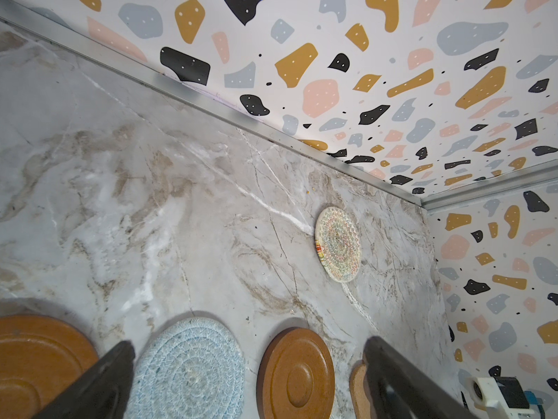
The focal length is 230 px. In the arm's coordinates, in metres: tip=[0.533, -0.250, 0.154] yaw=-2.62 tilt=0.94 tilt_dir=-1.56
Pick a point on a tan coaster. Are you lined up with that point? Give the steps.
Tan coaster: pixel (295, 377)
Where the gripper would land if lowered vertically: (157, 329)
Gap right in the picture ≈ 0.153 m
Gap up in the picture ≈ -0.055 m
Picture right, in the arm's axes = (cos(yaw), sin(yaw)) = (cos(-2.62), sin(-2.62)) = (-0.867, -0.498)
Picture up, in the arm's axes = (-sin(yaw), cos(yaw)) = (0.498, -0.867)
Move = gap right · picture right + gap up · picture up = 0.153 · (-0.867, -0.498) + (-0.055) · (0.498, -0.867) = (-0.160, -0.029) m
Goal = tip + move = (0.533, -0.250) + (-0.160, -0.029) = (0.373, -0.279) m
Distance to move = √((-0.160)² + (-0.029)²) = 0.163 m
Lined up (within 0.02 m)? 0.163 ≥ 0.02, so no
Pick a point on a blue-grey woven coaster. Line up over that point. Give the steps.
Blue-grey woven coaster: pixel (190, 370)
Where the gripper would land if lowered vertically: (157, 329)
Gap right in the picture ≈ 0.030 m
Gap up in the picture ≈ -0.032 m
Picture right, in the arm's axes = (cos(yaw), sin(yaw)) = (cos(-2.62), sin(-2.62)) = (-0.867, -0.498)
Picture up, in the arm's axes = (-sin(yaw), cos(yaw)) = (0.498, -0.867)
Move = gap right · picture right + gap up · picture up = 0.030 · (-0.867, -0.498) + (-0.032) · (0.498, -0.867) = (-0.042, 0.013) m
Goal = tip + move = (0.533, -0.250) + (-0.042, 0.013) = (0.491, -0.237) m
Distance to move = √((-0.042)² + 0.013²) = 0.044 m
Lined up already (within 0.02 m)? 0.044 ≥ 0.02, so no
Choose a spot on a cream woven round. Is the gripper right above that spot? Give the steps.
Cream woven round: pixel (337, 234)
Where the gripper would land if lowered vertically: (157, 329)
Gap right in the picture ≈ 0.253 m
Gap up in the picture ≈ 0.111 m
Picture right, in the arm's axes = (cos(yaw), sin(yaw)) = (cos(-2.62), sin(-2.62)) = (-0.867, -0.498)
Picture up, in the arm's axes = (-sin(yaw), cos(yaw)) = (0.498, -0.867)
Move = gap right · picture right + gap up · picture up = 0.253 · (-0.867, -0.498) + 0.111 · (0.498, -0.867) = (-0.164, -0.222) m
Goal = tip + move = (0.533, -0.250) + (-0.164, -0.222) = (0.369, -0.472) m
Distance to move = √((-0.164)² + (-0.222)²) = 0.276 m
Lined up (within 0.02 m)? 0.276 ≥ 0.02, so no
